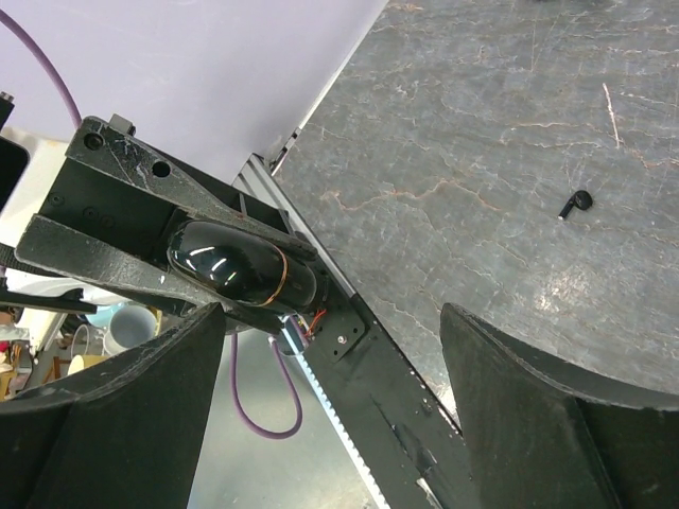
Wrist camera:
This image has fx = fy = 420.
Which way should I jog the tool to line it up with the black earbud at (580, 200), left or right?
Going by the photo, right.
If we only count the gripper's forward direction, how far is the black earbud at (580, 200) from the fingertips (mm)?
196mm ahead.
